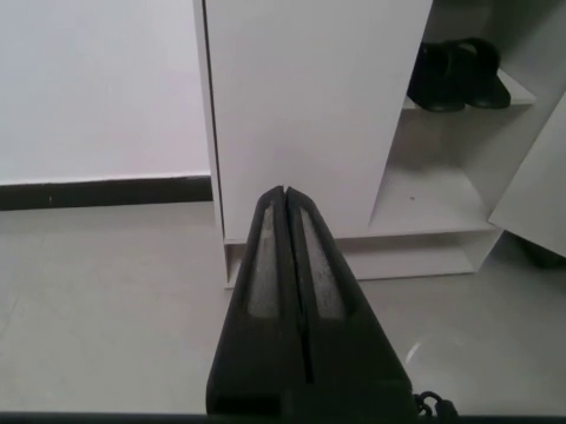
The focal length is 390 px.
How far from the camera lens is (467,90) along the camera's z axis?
1.615 ft

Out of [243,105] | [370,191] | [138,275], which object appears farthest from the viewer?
[138,275]

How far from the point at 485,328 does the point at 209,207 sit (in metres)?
0.507

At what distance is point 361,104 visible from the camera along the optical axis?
0.417 metres

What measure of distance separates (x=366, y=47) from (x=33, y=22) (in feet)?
1.527

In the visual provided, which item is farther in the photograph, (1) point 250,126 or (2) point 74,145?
(2) point 74,145

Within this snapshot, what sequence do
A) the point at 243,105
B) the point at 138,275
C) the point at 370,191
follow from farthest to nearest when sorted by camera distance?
the point at 138,275 > the point at 370,191 > the point at 243,105

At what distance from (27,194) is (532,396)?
876 millimetres

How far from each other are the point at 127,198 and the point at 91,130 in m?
0.145

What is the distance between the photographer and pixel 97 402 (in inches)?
19.24

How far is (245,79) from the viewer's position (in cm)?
37.7

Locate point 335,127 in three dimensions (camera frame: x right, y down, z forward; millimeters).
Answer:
(57, -93, 433)

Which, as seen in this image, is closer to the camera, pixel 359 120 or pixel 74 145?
pixel 359 120

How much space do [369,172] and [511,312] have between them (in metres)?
0.362

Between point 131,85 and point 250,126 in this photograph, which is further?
point 131,85

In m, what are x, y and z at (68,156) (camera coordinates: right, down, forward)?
(-0.381, -0.100, 0.654)

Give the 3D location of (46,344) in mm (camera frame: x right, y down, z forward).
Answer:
(-350, 197, 537)

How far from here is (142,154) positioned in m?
0.672

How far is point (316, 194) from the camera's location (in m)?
0.496

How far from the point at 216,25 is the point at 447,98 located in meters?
0.298

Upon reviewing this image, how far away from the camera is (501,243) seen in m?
0.728

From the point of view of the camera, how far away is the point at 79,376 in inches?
20.06

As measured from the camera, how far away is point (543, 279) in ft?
2.225
